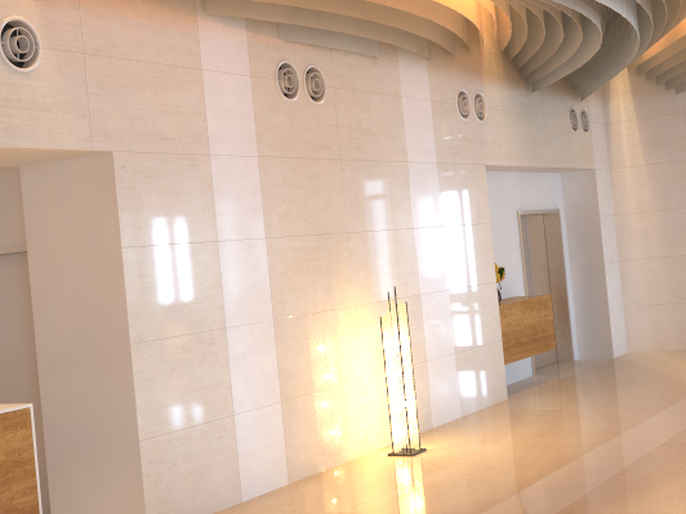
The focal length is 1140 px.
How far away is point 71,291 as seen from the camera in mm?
7999

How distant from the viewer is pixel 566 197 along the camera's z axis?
15.8 meters

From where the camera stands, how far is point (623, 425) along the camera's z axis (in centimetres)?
1016

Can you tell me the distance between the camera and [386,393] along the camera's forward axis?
34.2ft

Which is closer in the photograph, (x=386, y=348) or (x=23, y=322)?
(x=23, y=322)

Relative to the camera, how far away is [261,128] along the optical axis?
9.14 m

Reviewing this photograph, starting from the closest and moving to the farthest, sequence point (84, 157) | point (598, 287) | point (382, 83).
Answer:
point (84, 157), point (382, 83), point (598, 287)

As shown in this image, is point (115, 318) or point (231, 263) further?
point (231, 263)

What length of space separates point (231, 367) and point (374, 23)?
3.57 metres

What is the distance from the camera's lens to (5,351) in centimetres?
882

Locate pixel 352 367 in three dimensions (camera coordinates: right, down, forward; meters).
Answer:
(0.09, 0.96, 9.99)

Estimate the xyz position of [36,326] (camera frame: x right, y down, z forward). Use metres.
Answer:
(-2.16, 0.49, 8.20)

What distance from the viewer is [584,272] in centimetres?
1566

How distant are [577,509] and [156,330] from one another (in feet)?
10.0

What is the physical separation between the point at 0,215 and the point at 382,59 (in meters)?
3.99

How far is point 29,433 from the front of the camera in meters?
6.95

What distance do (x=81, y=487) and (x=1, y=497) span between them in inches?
51.6

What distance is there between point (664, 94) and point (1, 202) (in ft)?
32.7

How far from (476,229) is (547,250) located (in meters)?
3.70

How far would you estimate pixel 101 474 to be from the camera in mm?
7937

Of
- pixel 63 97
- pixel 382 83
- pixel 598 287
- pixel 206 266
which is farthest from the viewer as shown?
pixel 598 287

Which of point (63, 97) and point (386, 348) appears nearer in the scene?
point (63, 97)

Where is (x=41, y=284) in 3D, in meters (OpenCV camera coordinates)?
(-2.11, 0.19, 8.15)
